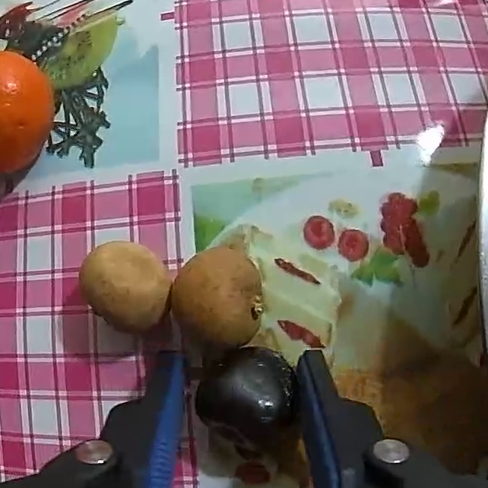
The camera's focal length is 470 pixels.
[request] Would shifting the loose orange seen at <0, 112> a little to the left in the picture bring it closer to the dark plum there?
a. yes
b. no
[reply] b
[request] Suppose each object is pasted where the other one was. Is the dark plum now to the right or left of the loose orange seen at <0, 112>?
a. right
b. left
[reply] b
